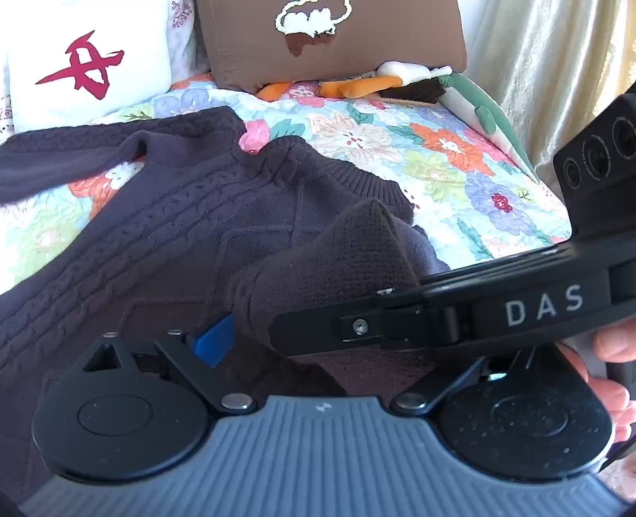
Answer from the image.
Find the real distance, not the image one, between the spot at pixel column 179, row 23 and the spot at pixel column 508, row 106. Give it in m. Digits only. 1.015
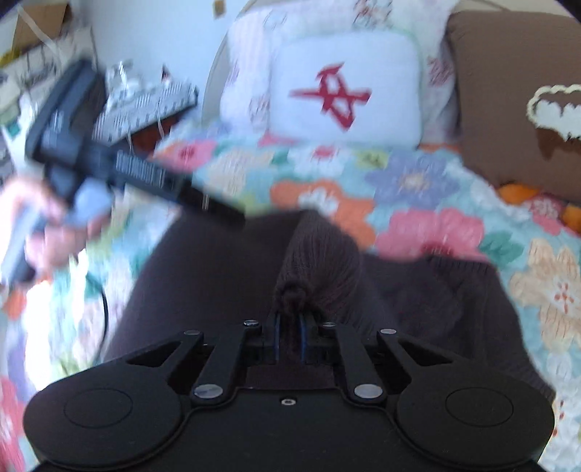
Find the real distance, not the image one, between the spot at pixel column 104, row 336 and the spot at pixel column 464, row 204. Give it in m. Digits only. 0.502
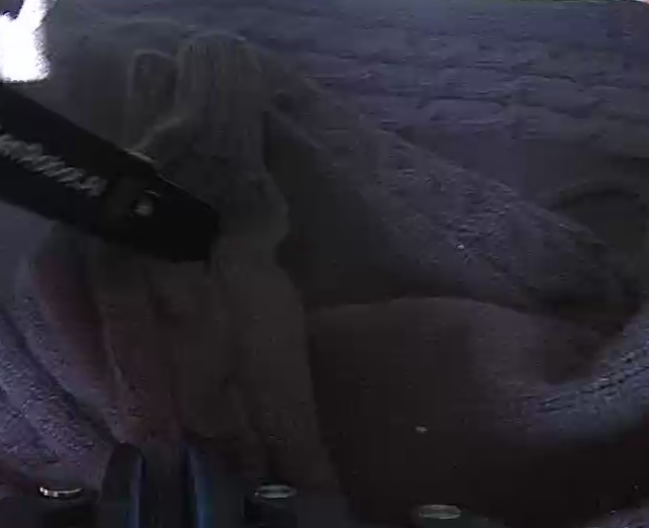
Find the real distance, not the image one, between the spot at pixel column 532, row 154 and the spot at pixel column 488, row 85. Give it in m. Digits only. 0.045
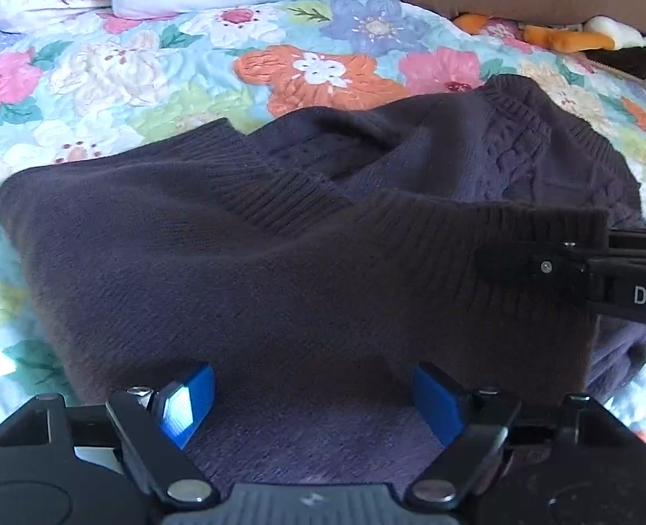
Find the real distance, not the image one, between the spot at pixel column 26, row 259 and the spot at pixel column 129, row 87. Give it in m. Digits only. 0.259
